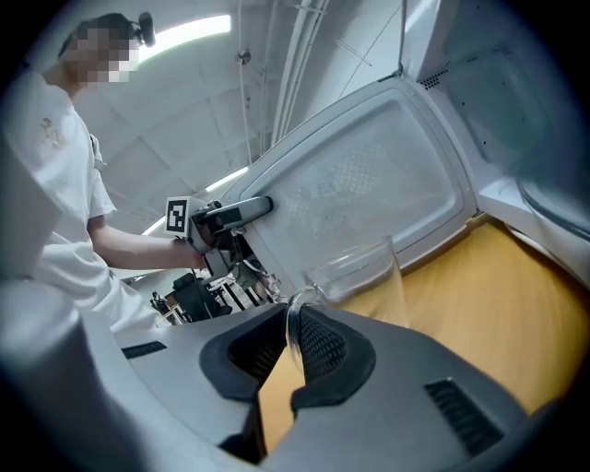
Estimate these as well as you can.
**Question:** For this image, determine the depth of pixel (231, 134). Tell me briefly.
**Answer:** Close to 2.57 m.

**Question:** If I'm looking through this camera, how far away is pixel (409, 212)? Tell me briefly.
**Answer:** The depth is 0.15 m.

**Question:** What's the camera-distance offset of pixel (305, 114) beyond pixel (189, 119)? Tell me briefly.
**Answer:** Just about 0.62 m.

